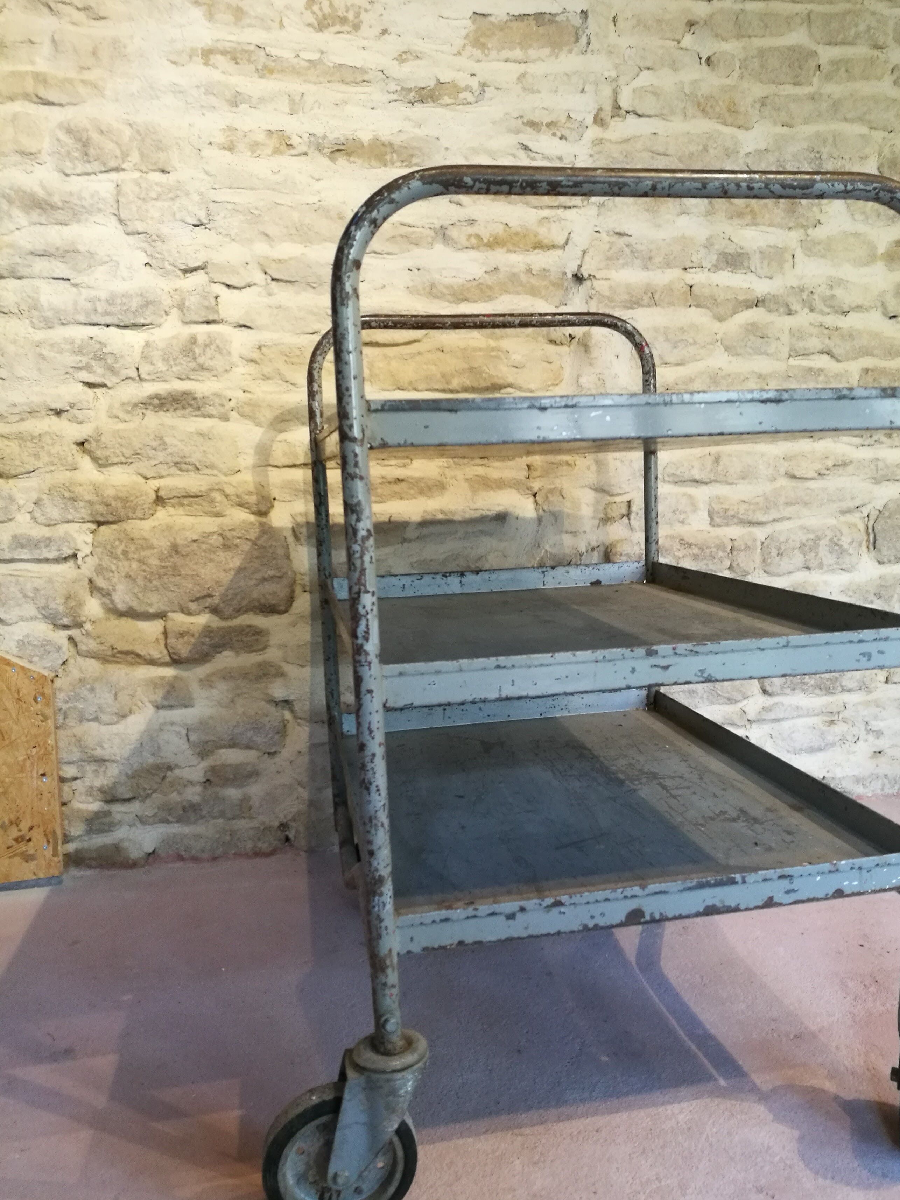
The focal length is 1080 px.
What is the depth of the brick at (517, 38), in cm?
203.6
